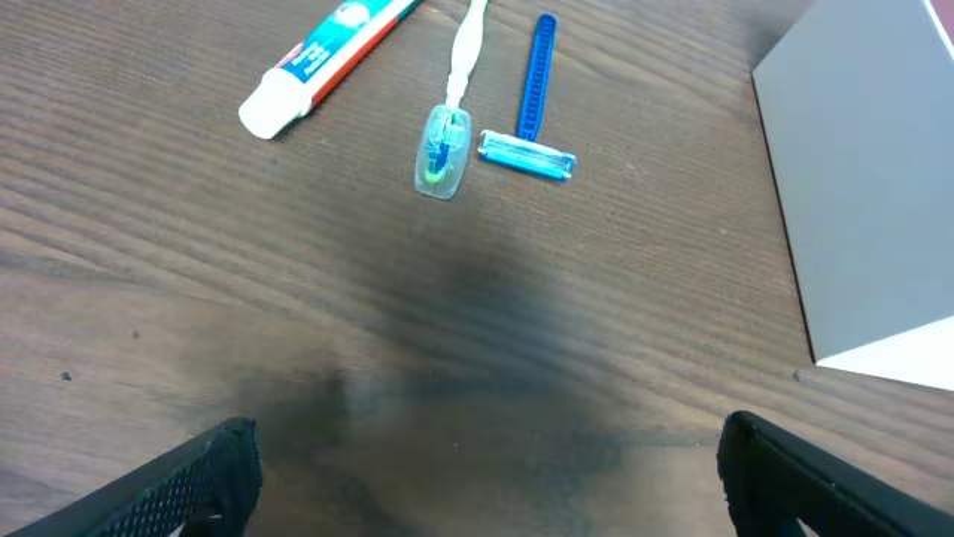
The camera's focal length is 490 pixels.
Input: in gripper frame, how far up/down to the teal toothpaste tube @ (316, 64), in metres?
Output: 0.06m up.
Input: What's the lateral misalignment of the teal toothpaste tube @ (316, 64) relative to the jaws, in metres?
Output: 0.07m left.
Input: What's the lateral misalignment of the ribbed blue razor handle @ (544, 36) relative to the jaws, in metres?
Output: 0.04m right.
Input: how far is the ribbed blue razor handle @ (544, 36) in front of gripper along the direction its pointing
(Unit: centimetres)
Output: 22cm.
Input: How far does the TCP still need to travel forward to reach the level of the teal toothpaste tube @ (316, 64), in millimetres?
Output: 154mm.
